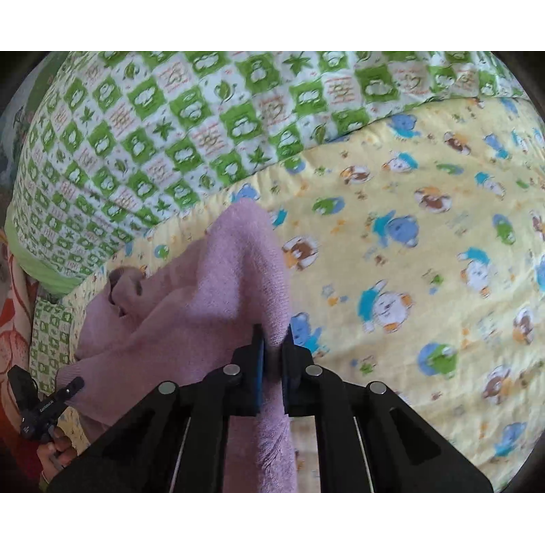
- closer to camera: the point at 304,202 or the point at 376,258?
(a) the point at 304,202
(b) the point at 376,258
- b
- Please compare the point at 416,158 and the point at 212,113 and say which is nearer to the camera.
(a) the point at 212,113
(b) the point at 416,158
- b
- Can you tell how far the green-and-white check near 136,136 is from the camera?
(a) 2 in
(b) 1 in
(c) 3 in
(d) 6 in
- d
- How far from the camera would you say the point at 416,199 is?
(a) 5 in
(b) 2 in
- a
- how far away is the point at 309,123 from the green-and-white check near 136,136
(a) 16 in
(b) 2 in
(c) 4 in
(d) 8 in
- d
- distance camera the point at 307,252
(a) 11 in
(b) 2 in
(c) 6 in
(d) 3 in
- c
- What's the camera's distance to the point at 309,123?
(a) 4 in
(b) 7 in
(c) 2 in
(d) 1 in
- b
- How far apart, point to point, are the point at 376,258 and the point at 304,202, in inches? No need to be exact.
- 3 in
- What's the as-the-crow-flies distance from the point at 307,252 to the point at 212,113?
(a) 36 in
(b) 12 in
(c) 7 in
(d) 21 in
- c
